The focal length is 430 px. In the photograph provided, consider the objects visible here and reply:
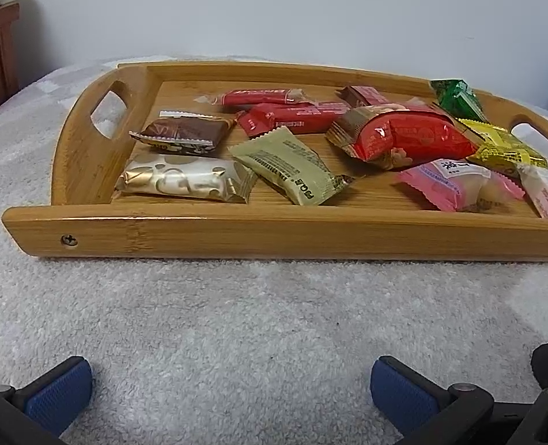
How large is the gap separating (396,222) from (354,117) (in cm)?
9.7

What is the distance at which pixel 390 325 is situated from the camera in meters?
0.17

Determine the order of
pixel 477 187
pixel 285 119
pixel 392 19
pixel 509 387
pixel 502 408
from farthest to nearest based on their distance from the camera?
pixel 392 19 > pixel 285 119 > pixel 477 187 > pixel 509 387 > pixel 502 408

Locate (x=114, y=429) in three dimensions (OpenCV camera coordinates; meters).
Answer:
(-0.053, 0.069, 0.125)

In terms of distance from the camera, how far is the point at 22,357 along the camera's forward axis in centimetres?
14.3

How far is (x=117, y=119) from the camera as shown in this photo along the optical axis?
0.30m

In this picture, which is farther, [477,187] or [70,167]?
[477,187]

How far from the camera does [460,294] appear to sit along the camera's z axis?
189 mm

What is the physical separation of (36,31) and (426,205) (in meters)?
0.62

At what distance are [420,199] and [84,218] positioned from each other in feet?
0.57

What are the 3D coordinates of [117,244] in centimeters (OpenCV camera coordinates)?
(-6.7, 0.9, 17.8)

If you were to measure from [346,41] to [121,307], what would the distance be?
565 millimetres

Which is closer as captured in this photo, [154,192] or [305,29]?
[154,192]

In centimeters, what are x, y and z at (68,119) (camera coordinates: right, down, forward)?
(-11.3, -6.0, 21.8)

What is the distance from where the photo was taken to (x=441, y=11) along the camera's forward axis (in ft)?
1.91

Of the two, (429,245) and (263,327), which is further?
(429,245)

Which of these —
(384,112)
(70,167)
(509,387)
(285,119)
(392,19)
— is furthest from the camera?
(392,19)

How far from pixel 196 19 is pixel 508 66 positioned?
0.52 m

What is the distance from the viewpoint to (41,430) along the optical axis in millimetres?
68

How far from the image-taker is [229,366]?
0.491 feet

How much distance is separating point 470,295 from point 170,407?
0.473 feet

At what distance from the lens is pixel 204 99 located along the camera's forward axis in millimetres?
335

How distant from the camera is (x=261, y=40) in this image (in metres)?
0.60
